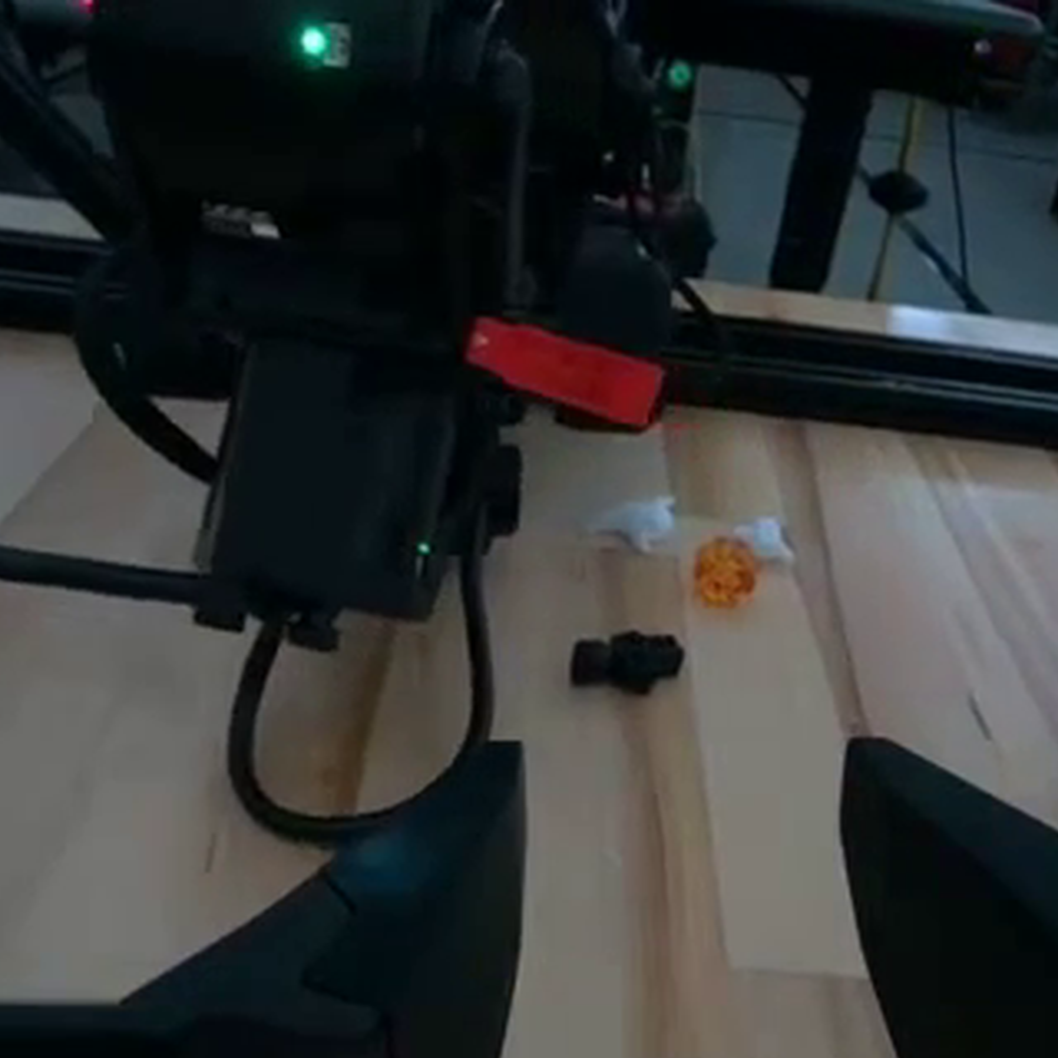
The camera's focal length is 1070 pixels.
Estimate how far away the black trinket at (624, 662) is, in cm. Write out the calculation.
True size ≈ 3.5 cm
Edge pixels: (570, 662), (682, 662)
Apparent size = 682 − 570 = 112 px
Depth = focal length × true size / apparent size = 1070 × 3.5 / 112 = 33.4 cm
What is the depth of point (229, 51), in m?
0.190
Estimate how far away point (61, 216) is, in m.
0.587
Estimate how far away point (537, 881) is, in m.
0.262
